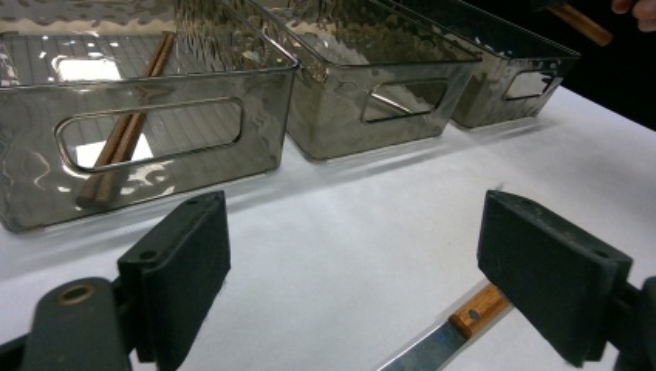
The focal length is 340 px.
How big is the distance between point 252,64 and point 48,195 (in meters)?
0.143

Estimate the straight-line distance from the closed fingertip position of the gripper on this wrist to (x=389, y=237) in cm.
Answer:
10.4

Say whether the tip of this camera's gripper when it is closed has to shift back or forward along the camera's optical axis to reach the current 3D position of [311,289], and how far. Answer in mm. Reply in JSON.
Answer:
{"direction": "forward", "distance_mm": 58}

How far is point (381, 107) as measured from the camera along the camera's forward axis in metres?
0.338

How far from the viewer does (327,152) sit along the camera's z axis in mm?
249

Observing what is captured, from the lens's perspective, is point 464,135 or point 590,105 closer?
point 464,135

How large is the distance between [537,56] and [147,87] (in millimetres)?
417

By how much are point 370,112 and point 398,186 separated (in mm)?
103

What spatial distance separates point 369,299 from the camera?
0.174 meters

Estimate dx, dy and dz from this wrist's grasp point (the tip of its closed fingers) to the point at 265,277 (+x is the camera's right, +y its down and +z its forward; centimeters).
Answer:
(-4.2, 3.9, 5.8)

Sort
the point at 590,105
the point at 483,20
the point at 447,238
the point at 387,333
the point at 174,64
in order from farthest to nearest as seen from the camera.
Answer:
the point at 590,105 > the point at 483,20 > the point at 174,64 > the point at 447,238 > the point at 387,333

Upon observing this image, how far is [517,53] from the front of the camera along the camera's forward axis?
0.410 meters

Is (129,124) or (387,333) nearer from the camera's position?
(387,333)

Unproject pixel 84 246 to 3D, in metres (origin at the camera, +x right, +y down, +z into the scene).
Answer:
(-0.119, 0.030, 0.163)

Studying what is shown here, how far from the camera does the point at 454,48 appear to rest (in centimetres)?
29.3

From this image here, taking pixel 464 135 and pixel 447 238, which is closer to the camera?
pixel 447 238

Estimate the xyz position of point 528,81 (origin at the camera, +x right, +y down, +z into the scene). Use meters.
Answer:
(0.203, -0.106, 0.338)

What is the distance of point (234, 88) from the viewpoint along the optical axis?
0.173m

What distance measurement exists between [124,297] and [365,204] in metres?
0.176

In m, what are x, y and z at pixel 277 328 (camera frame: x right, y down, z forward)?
(-0.023, 0.065, 0.153)

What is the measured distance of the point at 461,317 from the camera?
16.6 cm

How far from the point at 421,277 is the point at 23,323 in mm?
183

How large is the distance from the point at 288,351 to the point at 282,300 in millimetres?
25

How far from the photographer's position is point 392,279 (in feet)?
0.612

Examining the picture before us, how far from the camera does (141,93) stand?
0.484 ft

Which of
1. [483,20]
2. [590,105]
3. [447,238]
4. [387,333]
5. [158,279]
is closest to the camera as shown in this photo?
[158,279]

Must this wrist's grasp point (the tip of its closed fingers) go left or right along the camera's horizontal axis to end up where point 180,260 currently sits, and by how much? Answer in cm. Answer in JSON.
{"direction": "left", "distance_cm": 4.1}
